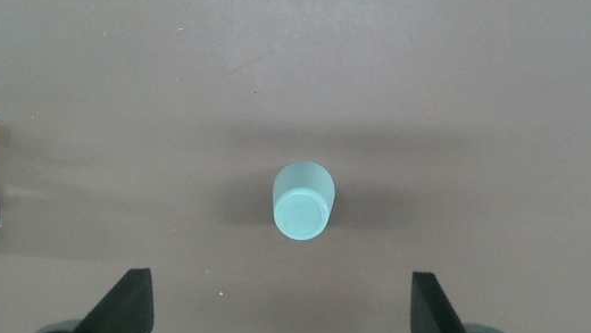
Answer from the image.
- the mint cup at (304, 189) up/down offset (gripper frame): down by 1.6 in
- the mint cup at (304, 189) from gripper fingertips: 11.1 in
